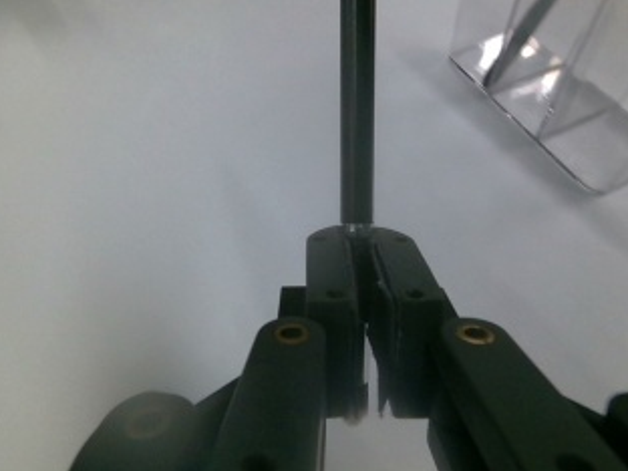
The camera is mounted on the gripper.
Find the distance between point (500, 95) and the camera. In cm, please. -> Around 24.0 cm.
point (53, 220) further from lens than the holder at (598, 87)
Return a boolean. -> True
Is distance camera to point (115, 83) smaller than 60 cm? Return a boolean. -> True
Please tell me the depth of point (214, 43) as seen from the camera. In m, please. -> Around 0.299 m.
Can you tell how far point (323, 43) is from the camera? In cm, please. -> Around 28.9 cm.
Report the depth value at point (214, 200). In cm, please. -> Around 22.7 cm.
